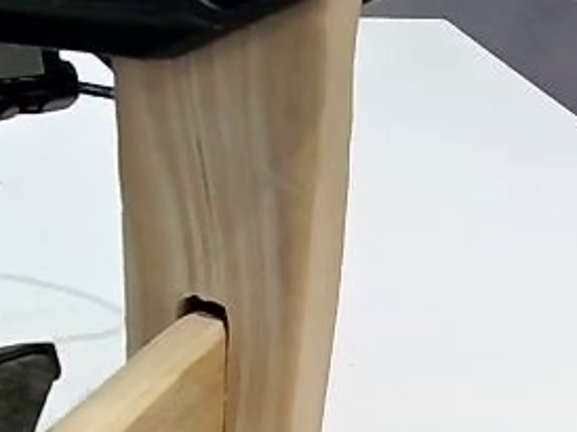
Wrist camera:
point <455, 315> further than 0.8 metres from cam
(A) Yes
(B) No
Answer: (B)
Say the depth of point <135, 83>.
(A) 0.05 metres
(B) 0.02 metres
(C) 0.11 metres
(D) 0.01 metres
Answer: (C)
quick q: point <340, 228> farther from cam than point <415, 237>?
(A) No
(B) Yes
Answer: (A)
